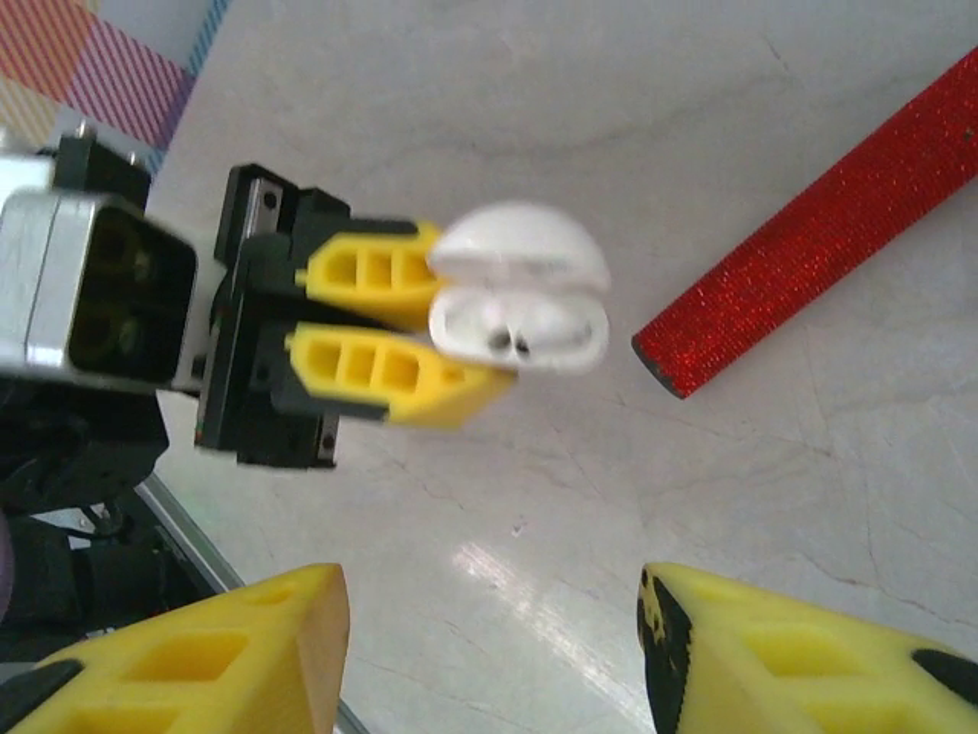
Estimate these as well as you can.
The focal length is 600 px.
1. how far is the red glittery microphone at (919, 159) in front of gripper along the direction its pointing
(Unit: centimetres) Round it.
About 17 centimetres.
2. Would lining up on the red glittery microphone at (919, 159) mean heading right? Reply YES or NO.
YES.
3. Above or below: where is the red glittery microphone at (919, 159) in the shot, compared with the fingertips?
Above.
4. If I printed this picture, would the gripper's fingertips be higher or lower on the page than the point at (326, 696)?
Higher.
